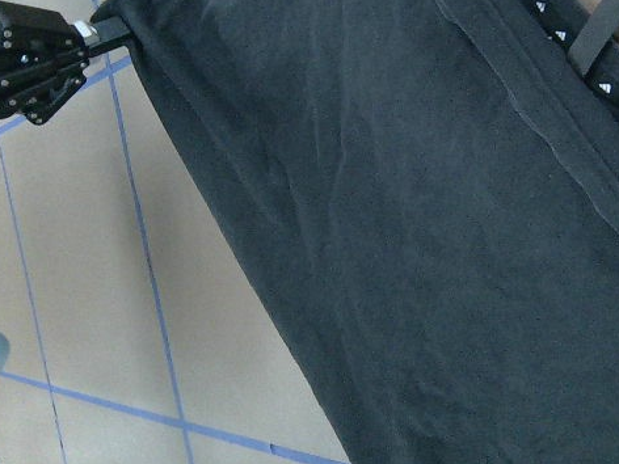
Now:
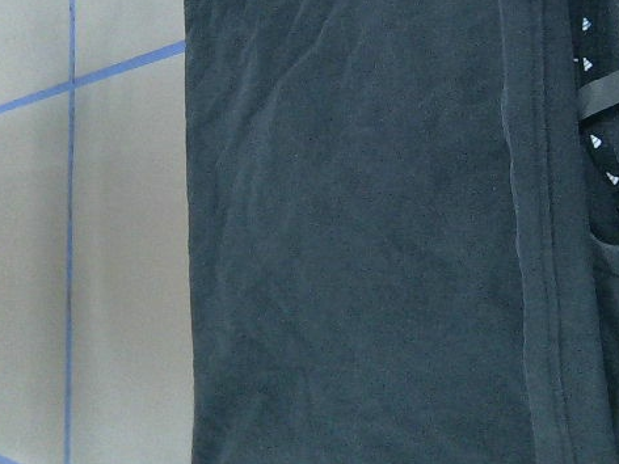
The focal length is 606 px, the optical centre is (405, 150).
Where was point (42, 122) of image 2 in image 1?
[91, 109]
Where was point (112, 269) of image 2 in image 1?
[180, 231]
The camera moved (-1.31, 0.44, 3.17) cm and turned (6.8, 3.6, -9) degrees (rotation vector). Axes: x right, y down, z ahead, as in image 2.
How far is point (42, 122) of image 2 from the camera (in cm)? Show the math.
Same point in image 1: (91, 109)
Lens distortion: small
Without the rotation = (91, 109) rotated by (-6.8, -3.6, 9) degrees = (48, 127)
Shift in x = 48 − 42 = 6 px, too small to triangulate
Depth by eye ≈ 64.3 cm
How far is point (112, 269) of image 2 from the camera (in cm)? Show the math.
Same point in image 1: (180, 231)
Lens distortion: small
Without the rotation = (180, 231) rotated by (-6.8, -3.6, 9) degrees = (114, 267)
Shift in x = 114 − 112 = 2 px, too small to triangulate
Depth by eye ≈ 54.4 cm
